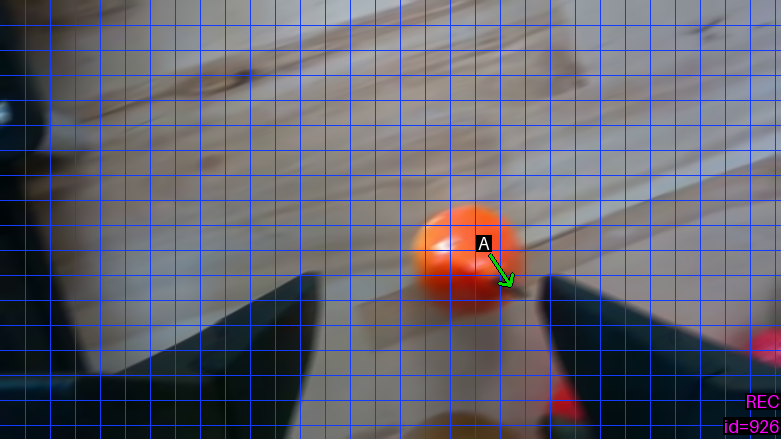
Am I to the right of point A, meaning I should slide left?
no
